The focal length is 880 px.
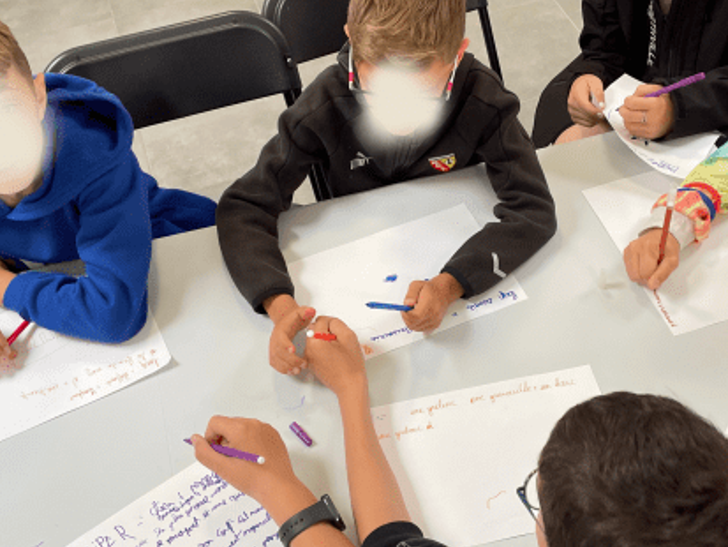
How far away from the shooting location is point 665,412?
722 mm

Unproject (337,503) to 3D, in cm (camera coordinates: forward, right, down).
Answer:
(103, -3, 27)

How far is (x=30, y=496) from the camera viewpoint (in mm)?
1067

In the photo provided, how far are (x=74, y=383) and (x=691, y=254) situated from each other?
0.86 meters

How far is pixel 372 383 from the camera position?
3.71 feet

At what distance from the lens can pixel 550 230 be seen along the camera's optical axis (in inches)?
49.2

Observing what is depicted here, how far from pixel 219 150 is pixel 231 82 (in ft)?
3.43

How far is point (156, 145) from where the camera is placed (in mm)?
2684

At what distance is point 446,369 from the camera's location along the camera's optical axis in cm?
113

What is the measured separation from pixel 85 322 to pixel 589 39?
118 centimetres

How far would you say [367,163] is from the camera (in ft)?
4.77

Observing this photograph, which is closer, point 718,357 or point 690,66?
point 718,357

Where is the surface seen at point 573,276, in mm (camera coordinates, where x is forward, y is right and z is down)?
(1215, 295, 4)

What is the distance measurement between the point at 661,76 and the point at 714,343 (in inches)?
32.2

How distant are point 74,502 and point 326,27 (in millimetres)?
1021

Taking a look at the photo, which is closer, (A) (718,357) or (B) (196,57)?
(A) (718,357)

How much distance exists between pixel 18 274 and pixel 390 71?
0.60 meters

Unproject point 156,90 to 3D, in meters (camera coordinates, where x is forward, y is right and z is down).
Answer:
(1.61, -0.37, -0.32)

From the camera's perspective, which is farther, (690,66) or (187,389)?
(690,66)

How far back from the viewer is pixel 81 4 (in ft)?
10.4

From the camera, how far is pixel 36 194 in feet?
4.20
